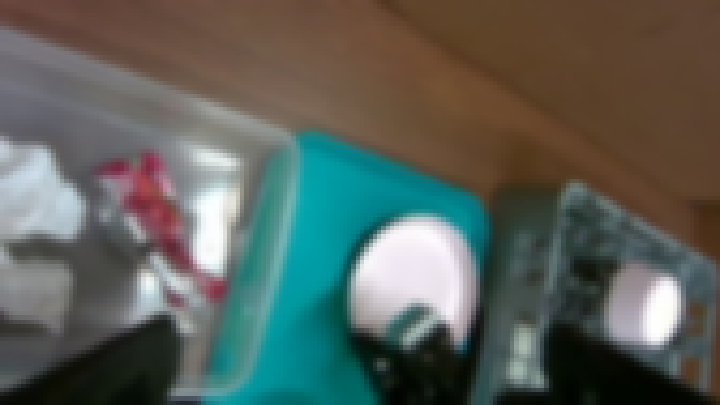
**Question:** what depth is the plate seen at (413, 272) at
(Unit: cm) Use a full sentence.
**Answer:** The depth of the plate seen at (413, 272) is 46.4 cm.

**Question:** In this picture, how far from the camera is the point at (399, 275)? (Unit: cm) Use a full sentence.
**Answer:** In camera coordinates, the point at (399, 275) has a depth of 45.4 cm.

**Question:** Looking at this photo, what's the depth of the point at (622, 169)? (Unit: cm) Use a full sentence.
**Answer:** From where the picture was taken, the point at (622, 169) is about 73.4 cm away.

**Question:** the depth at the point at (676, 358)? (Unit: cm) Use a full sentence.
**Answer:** The distance between the lens and the point at (676, 358) is 69.0 cm.

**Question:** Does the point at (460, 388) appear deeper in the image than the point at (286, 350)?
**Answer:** yes

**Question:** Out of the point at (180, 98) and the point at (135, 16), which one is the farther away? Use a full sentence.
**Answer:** Between the point at (180, 98) and the point at (135, 16), the greater distance from the camera belongs to the point at (135, 16).

